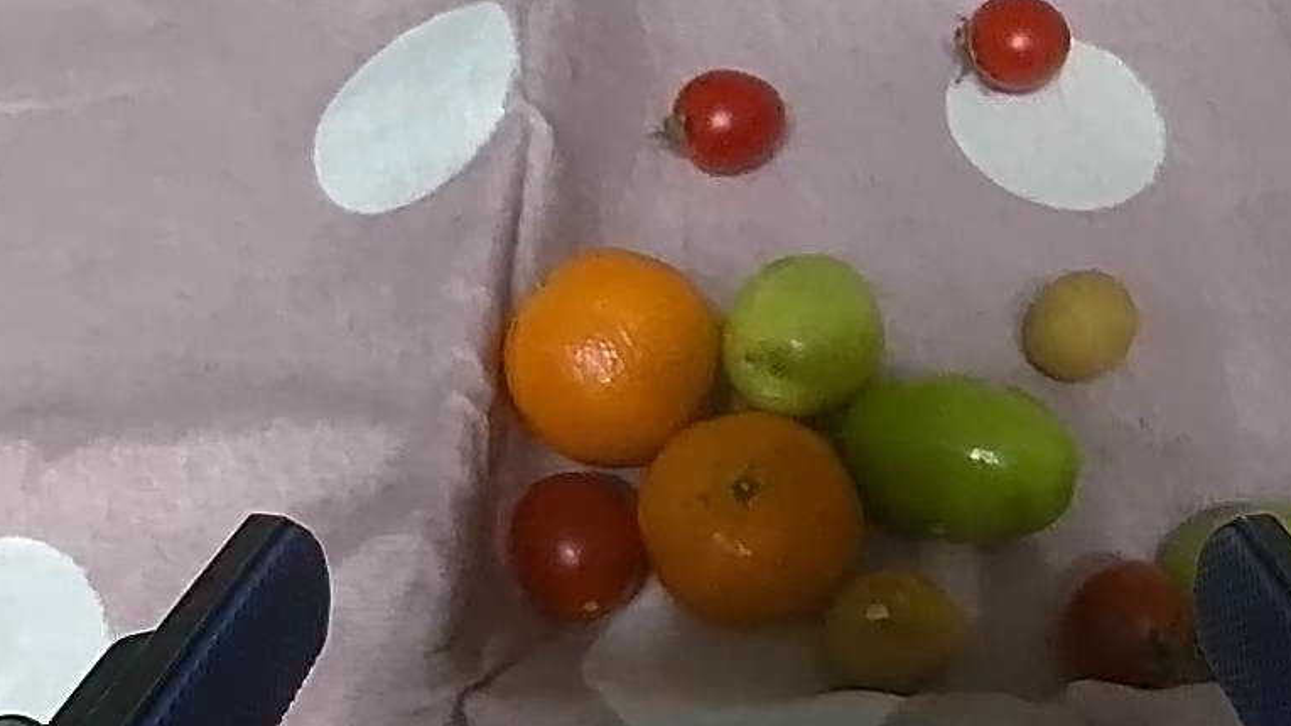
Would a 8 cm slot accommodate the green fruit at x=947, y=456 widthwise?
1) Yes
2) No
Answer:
1) Yes
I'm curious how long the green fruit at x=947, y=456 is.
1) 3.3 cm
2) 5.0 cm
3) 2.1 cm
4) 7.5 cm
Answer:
2) 5.0 cm
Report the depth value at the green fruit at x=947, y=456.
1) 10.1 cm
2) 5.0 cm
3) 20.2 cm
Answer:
3) 20.2 cm
